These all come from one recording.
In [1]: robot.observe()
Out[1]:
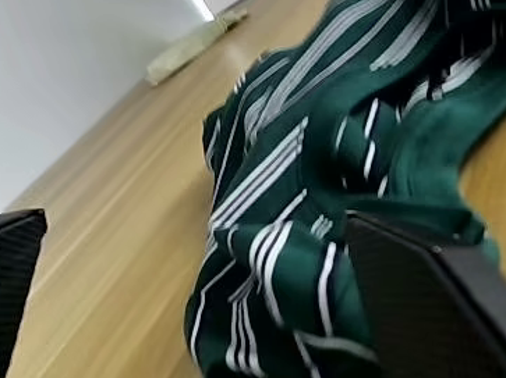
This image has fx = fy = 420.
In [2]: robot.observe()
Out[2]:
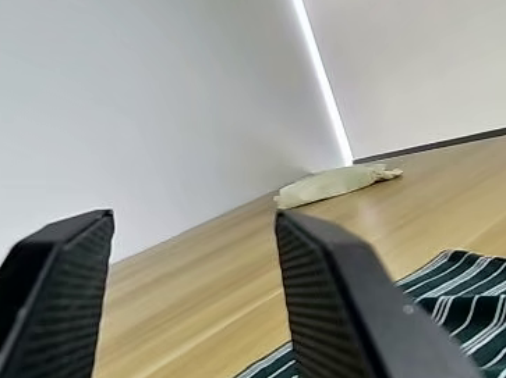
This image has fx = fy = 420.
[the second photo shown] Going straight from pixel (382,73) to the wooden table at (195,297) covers 735 mm.
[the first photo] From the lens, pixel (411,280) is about 76 mm away.
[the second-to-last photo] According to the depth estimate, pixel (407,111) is 224 mm from the camera.
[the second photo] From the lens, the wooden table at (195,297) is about 474 mm away.
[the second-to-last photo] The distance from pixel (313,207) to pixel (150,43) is 860 mm.
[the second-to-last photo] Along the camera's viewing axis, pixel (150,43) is 933 mm out.
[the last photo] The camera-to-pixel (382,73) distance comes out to 995 mm.
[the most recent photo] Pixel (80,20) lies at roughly 691 mm from the camera.
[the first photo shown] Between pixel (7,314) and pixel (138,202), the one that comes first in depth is pixel (7,314).
